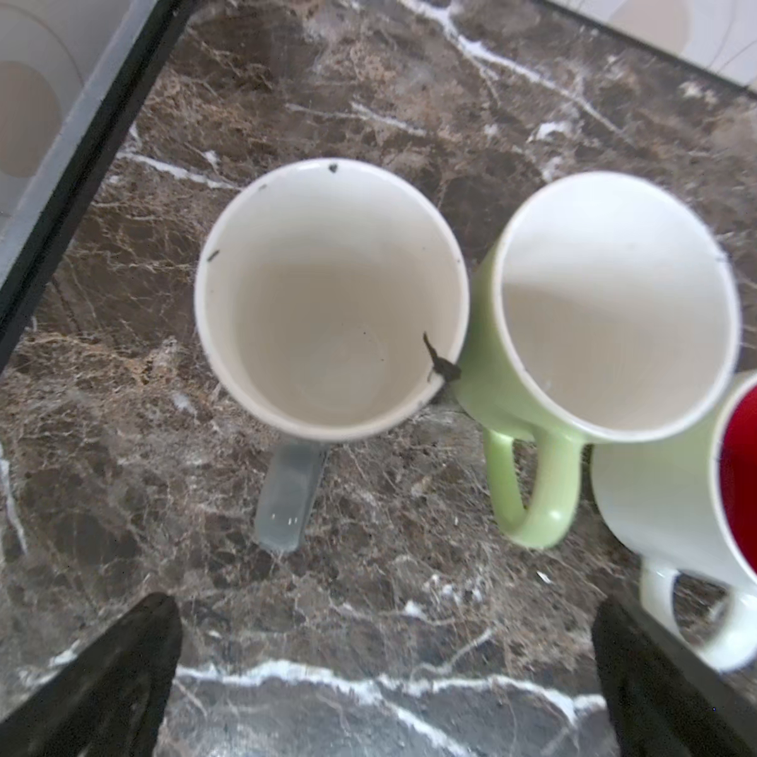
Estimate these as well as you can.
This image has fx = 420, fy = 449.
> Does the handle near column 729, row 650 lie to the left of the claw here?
nope
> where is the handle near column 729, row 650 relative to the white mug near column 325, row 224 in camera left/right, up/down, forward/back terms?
15.2 cm to the right, 14.6 cm down, 1.5 cm forward
